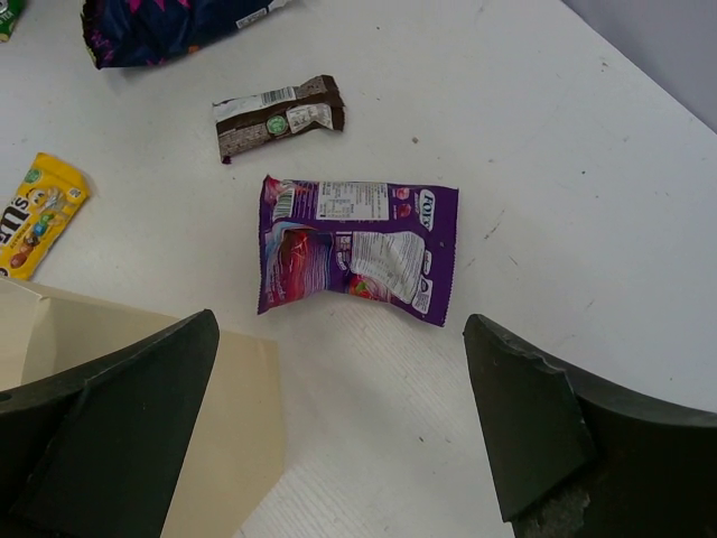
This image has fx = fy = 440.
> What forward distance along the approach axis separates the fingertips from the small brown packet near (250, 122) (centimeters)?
27.7 cm
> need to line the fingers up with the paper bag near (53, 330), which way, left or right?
left
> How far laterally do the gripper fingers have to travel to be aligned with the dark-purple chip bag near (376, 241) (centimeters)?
right: 1.9 cm
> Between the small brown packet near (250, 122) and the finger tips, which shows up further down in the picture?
the finger tips
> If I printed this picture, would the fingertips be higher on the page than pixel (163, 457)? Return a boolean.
true
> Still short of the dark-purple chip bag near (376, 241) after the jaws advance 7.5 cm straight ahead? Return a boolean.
true
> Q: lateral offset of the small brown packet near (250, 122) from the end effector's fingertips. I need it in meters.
left: 0.094 m
